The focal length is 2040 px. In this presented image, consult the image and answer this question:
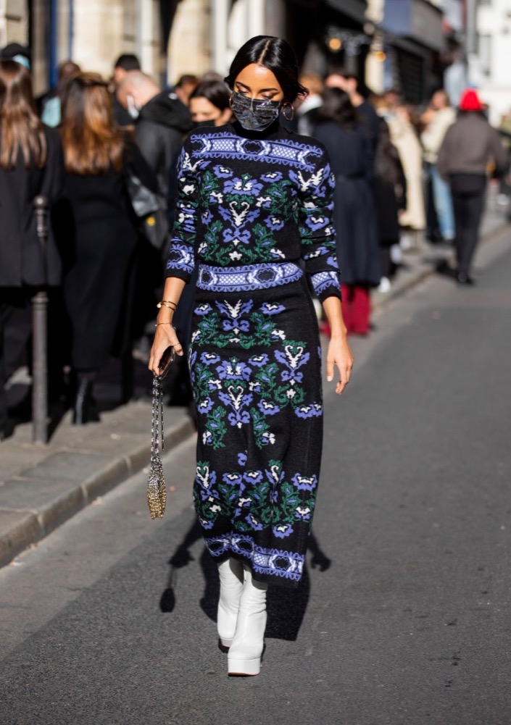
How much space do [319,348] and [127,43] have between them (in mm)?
19928

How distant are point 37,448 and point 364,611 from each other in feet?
11.8

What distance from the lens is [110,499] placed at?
9788 millimetres

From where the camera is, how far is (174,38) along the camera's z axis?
30151 millimetres

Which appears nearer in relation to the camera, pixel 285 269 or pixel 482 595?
pixel 285 269

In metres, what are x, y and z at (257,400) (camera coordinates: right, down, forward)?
(0.01, 0.12, 6.36)

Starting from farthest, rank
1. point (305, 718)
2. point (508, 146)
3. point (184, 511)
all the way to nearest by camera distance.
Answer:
point (508, 146)
point (184, 511)
point (305, 718)

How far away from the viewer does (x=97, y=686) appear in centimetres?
637

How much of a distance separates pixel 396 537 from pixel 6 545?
1.73 m

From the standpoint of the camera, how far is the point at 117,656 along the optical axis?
6756 millimetres

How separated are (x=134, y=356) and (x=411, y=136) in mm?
9957

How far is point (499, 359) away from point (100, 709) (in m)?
10.2

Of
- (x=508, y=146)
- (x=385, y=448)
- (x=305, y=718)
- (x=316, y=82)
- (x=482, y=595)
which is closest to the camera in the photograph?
(x=305, y=718)

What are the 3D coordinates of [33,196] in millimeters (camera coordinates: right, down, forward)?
(-1156, -865, 10649)

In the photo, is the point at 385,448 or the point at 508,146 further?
the point at 508,146

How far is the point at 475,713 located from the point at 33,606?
6.90 ft

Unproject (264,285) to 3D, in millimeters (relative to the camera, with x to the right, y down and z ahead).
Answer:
(29, -238, 6319)

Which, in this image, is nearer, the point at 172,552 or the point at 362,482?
the point at 172,552

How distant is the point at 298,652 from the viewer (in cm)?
681

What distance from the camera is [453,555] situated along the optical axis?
27.8 ft

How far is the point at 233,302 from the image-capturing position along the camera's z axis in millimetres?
6336

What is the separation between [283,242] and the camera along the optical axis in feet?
20.9

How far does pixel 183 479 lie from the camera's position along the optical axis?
34.3 ft
